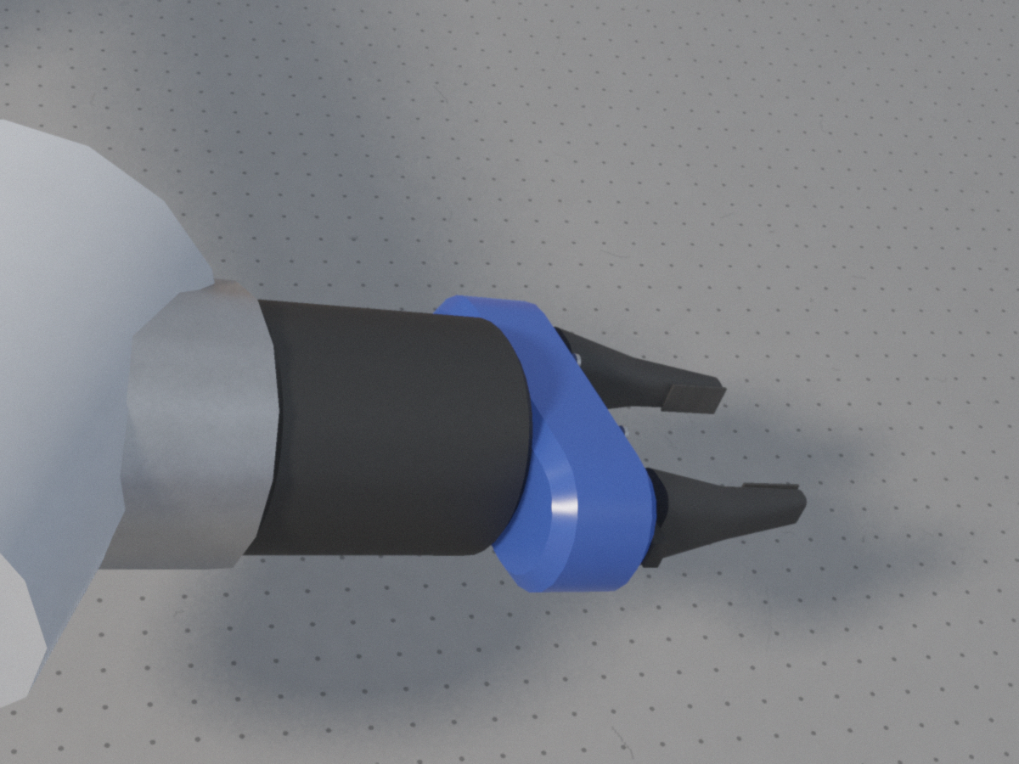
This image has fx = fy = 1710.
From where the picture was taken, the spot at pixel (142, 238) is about 42cm away.
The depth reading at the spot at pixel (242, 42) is 83cm.
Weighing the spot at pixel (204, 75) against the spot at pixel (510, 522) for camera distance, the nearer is the spot at pixel (510, 522).
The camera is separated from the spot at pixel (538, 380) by 48cm.
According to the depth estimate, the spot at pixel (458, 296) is 51cm from the camera.
